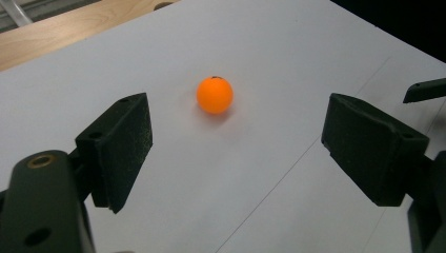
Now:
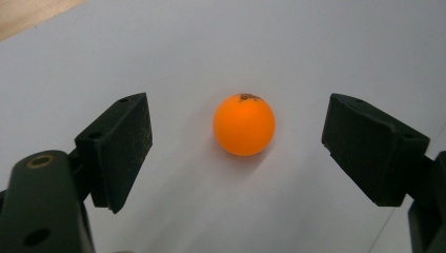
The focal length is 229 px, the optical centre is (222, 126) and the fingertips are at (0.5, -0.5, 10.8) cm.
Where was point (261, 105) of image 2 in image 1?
[224, 83]
